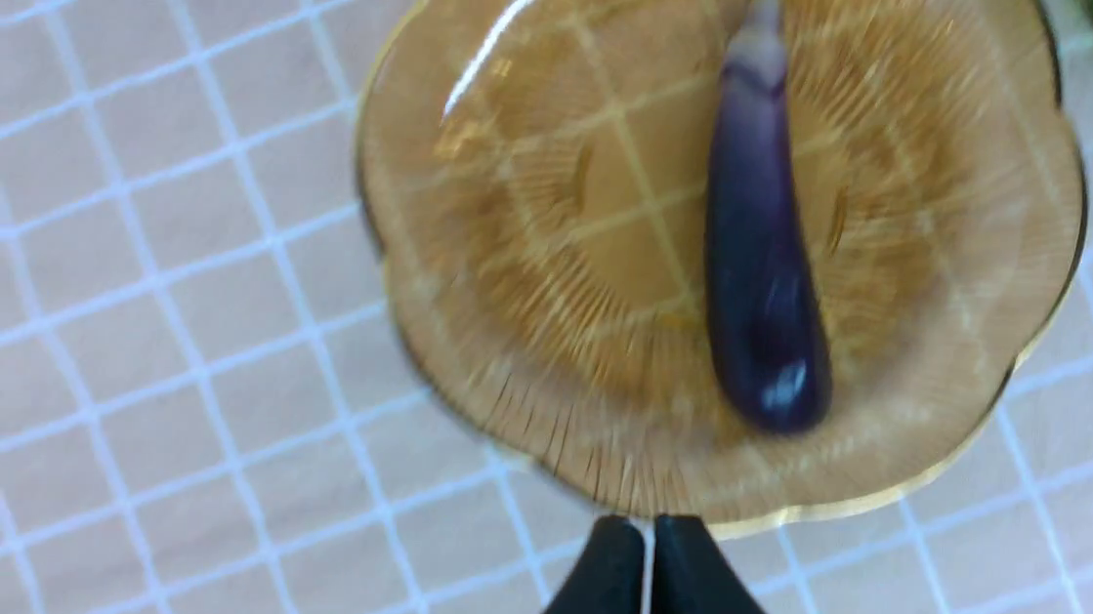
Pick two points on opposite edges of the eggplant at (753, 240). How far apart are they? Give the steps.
Physical size ≈ 14.2 cm
Endpoints: (727, 50), (781, 435)
Apparent size = √((781 - 727)² + (435 - 50)²) = 389 px
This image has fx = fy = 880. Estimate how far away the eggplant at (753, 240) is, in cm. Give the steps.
Distance = focal length · physical size / apparent size = 880 · 14.2 / 389 = 32.1 cm
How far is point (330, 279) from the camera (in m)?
0.345
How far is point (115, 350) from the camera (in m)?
0.348
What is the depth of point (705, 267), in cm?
31.5
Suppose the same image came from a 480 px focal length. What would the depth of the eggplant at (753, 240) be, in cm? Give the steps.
Distance = focal length · physical size / apparent size = 480 · 14.2 / 389 = 17.5 cm
